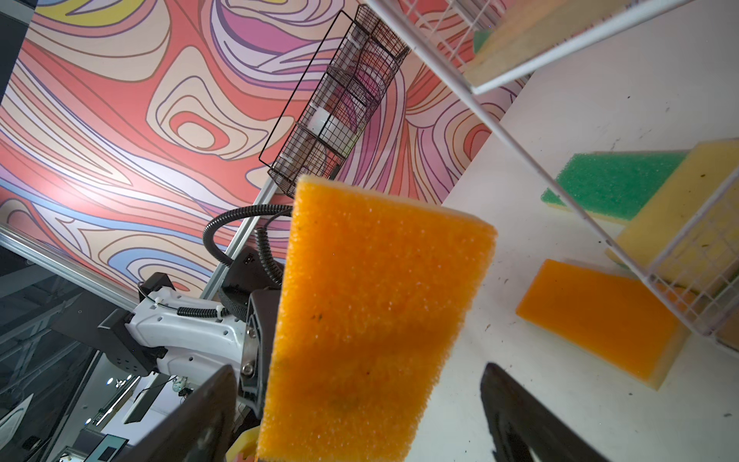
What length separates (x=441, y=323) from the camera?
0.305 ft

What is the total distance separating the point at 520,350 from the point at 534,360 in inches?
0.73

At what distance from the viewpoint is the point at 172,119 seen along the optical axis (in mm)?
599

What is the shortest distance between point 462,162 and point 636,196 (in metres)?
0.457

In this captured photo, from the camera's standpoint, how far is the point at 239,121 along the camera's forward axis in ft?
2.011

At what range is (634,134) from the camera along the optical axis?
0.998 ft

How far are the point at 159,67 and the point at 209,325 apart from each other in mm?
572

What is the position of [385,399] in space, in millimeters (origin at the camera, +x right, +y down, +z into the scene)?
(12, 63, 103)

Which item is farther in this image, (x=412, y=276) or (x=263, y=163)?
(x=263, y=163)

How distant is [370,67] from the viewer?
1.908 feet

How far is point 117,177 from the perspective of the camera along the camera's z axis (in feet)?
2.023

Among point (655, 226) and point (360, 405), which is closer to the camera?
point (360, 405)

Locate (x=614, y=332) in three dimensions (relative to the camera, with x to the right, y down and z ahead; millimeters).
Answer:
(210, 77, 208)

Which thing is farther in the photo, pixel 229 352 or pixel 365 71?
pixel 365 71

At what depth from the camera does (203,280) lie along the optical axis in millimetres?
699

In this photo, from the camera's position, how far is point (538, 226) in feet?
1.162

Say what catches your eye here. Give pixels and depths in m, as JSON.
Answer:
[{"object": "flat sponge", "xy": [616, 180], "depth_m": 0.271}]

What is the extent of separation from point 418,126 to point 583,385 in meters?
0.572
